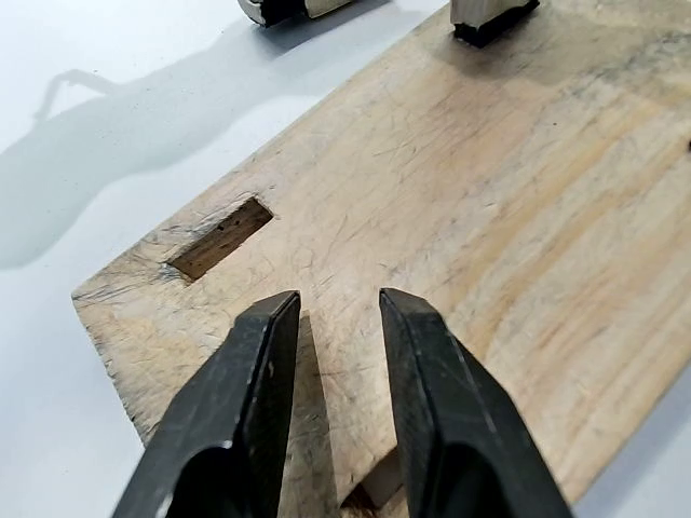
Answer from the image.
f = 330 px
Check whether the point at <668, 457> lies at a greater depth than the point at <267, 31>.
no
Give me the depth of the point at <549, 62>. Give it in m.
0.139 m
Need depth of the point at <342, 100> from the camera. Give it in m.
0.151 m
